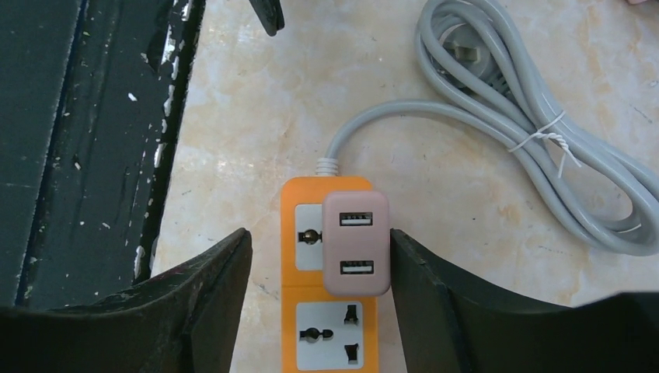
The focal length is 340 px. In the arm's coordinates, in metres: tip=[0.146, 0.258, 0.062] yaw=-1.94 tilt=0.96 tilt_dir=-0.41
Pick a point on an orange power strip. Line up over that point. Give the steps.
Orange power strip: at (342, 350)
Spot straight below the gripper: (320, 235)
Error right in the image: about 0.012 m
Error up in the image: about -0.059 m
Image right, in the arm's axes = (cos(yaw), sin(yaw)) = (cos(-1.94), sin(-1.94)) = (-0.361, -0.933)
Image up, in the arm's axes = (-sin(yaw), cos(yaw)) = (0.933, -0.361)
Move = error right * image right + error up * image up = 0.012 * (-0.361, -0.933) + (-0.059) * (0.933, -0.361) = (-0.059, 0.010) m
Target = tip + move = (0.146, 0.258) + (-0.059, 0.010) = (0.087, 0.268) m
Distance to move = sqrt((-0.059)^2 + 0.010^2) = 0.060 m
Already lined up (within 0.02 m)? 0.060 >= 0.02, so no
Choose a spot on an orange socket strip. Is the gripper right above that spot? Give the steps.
Orange socket strip: at (305, 190)
Spot straight below the gripper: (320, 235)
Error right in the image: about -0.007 m
Error up in the image: about 0.022 m
Image right, in the arm's axes = (cos(yaw), sin(yaw)) = (cos(-1.94), sin(-1.94)) = (-0.361, -0.933)
Image up, in the arm's axes = (-sin(yaw), cos(yaw)) = (0.933, -0.361)
Move = error right * image right + error up * image up = -0.007 * (-0.361, -0.933) + 0.022 * (0.933, -0.361) = (0.023, -0.001) m
Target = tip + move = (0.146, 0.258) + (0.023, -0.001) = (0.169, 0.257) m
Distance to move = sqrt(0.023^2 + (-0.001)^2) = 0.023 m
Lined up (within 0.02 m)? 0.023 >= 0.02, so no
